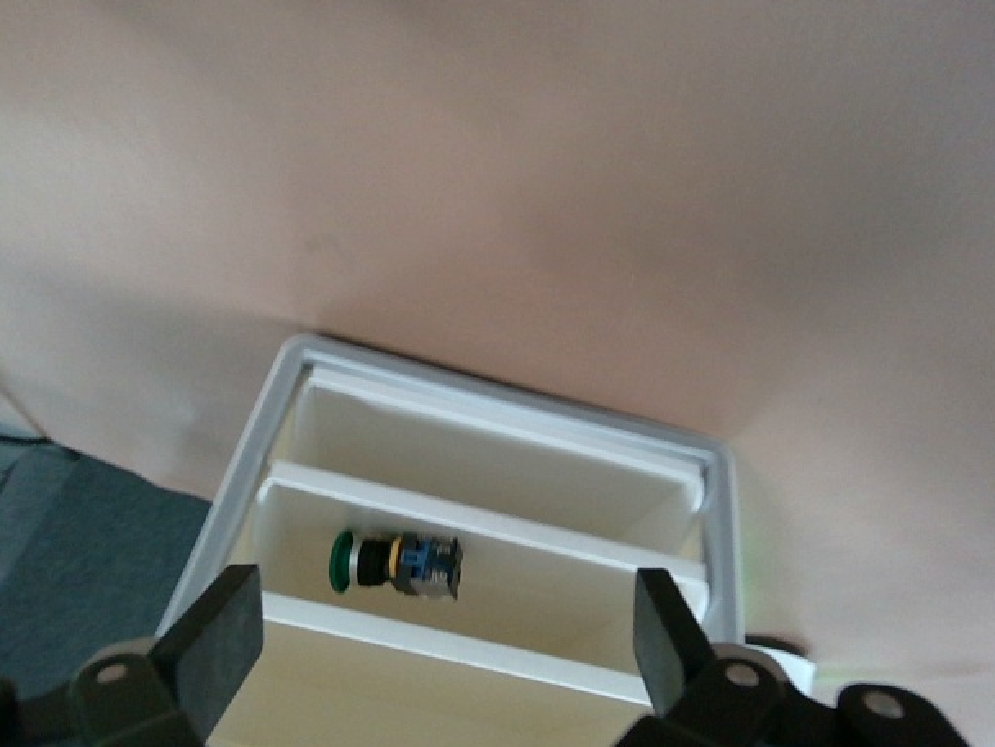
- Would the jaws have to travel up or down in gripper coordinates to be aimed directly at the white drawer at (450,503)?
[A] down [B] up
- A
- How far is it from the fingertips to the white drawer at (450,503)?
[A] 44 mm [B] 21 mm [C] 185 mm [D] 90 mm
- C
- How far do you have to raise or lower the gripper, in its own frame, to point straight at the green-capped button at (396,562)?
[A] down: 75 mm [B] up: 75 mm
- A
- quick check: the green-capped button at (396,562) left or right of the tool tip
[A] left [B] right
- A
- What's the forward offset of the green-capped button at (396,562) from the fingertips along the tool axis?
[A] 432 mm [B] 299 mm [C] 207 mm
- C
